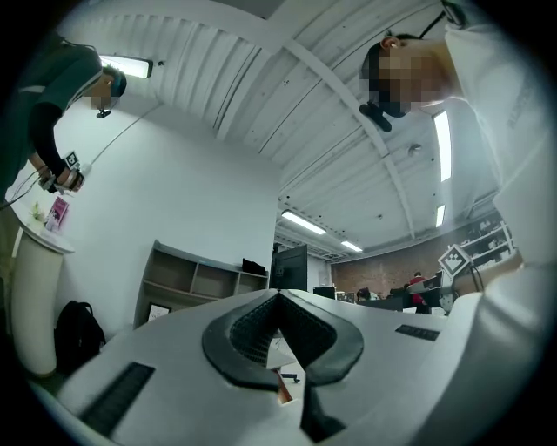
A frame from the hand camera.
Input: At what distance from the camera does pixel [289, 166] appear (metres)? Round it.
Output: 2.0 m
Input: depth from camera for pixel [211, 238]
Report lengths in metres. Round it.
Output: 1.0 m
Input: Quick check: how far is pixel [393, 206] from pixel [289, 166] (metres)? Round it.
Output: 2.7 m
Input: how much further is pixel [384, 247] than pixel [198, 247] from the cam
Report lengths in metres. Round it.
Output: 3.3 m
